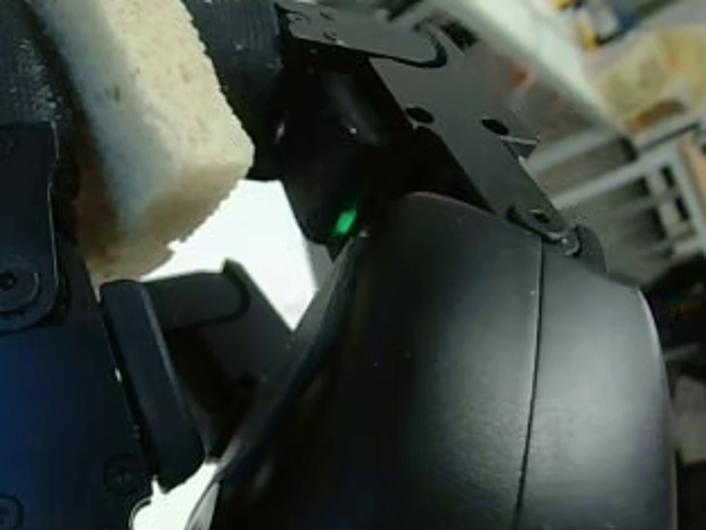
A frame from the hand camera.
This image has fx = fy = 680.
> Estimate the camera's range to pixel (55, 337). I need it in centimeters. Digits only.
7.0
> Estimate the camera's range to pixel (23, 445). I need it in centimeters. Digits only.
6.5
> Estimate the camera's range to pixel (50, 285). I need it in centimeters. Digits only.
7.1
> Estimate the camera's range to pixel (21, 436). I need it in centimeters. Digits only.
6.5
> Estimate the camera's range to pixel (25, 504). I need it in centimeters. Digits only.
6.3
